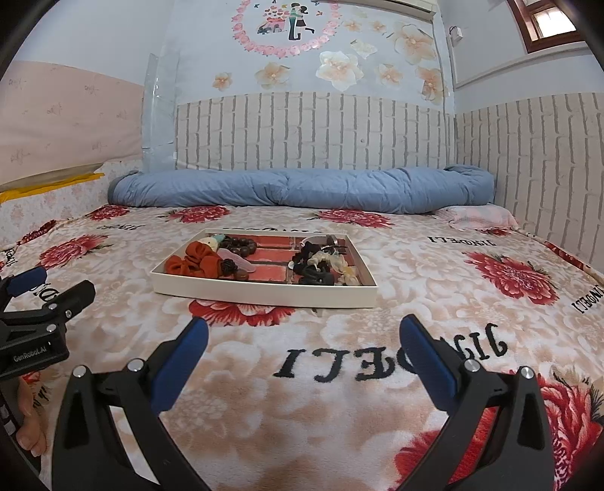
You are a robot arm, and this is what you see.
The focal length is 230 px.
Check if the orange scrunchie located at [194, 261] is closer to camera than the surface at [338, 144]. (yes/no) Answer: Yes.
The surface at [288, 440] vs the white tray located at [264, 295]: is the first one nearer the camera? (yes/no) Answer: Yes.
Depth reading at the surface at [318, 257] (centimetres)? Answer: 36
What depth does the camera see the surface at [150, 248] at (centimetres)? Answer: 45
